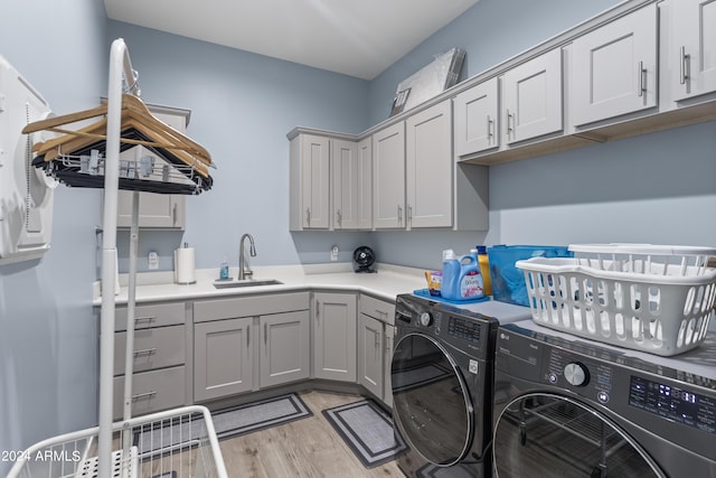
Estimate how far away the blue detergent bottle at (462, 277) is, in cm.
179.0
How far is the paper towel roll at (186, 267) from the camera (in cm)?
270.1
